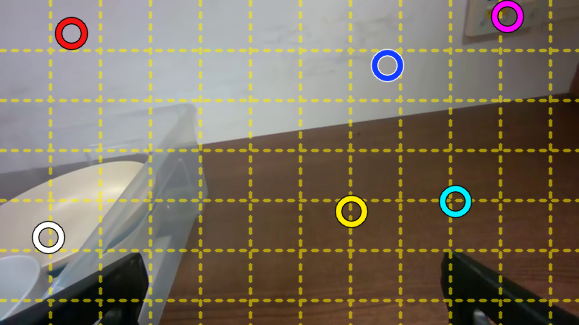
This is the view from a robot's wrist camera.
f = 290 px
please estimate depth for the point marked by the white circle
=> Around 14.6 inches.
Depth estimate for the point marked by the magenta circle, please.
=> Depth: 20.3 inches.
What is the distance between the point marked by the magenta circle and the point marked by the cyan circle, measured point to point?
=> Roughly 15.3 inches in a straight line.
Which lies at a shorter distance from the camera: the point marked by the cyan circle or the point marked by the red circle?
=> The point marked by the cyan circle is closer to the camera.
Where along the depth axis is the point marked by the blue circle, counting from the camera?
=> It's about 22.1 inches away.
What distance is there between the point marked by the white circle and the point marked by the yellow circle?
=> That's roughly 15.3 inches.
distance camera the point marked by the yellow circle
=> That's 14.8 inches.
